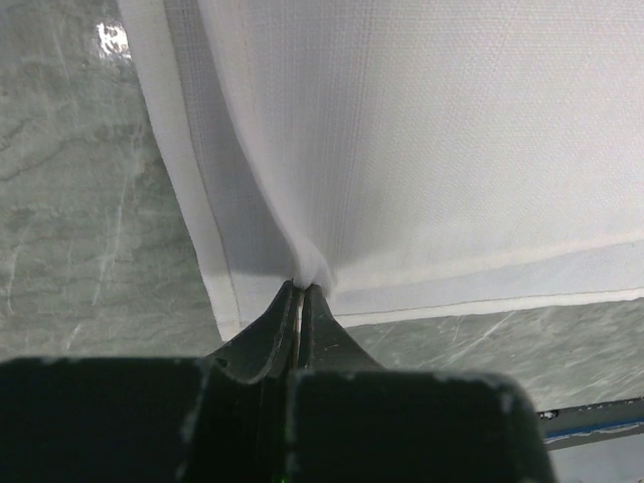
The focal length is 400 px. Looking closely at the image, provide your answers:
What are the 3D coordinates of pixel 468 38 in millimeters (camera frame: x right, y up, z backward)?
(39, 55, -104)

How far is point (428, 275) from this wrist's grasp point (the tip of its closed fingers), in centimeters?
5.9

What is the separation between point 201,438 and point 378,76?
99mm

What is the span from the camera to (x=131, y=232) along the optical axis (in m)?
0.127

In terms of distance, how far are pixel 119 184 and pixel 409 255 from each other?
109mm

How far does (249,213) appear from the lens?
0.131 meters

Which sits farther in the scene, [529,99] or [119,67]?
[529,99]

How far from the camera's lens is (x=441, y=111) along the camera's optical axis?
0.118 m

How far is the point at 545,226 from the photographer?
0.545 ft

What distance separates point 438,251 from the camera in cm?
16.4

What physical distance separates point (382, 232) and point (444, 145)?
0.039 metres

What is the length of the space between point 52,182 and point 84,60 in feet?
0.124

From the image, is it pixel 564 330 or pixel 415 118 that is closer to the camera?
pixel 415 118

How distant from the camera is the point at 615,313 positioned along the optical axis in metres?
0.243

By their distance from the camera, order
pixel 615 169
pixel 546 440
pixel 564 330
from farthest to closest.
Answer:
pixel 546 440
pixel 564 330
pixel 615 169

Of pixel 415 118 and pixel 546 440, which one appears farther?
pixel 546 440

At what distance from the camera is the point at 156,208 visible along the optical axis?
122 mm

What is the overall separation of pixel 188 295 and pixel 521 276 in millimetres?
153

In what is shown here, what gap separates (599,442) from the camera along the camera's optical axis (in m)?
0.485

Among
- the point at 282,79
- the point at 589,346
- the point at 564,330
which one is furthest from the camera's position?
the point at 589,346

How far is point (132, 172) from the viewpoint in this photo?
0.112 meters

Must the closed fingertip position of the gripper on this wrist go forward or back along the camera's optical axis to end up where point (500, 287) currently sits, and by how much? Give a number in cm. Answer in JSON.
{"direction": "forward", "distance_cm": 4.3}

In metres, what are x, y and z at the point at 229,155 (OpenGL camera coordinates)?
(-0.026, 0.026, -0.115)

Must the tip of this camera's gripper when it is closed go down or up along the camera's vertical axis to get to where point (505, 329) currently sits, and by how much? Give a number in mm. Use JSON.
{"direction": "down", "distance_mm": 32}

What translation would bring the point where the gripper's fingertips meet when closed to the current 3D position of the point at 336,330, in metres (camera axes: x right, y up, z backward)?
(0.010, -0.003, 0.054)

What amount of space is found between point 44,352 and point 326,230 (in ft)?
0.421

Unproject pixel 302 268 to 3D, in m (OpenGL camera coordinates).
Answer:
(-0.007, -0.009, -0.152)
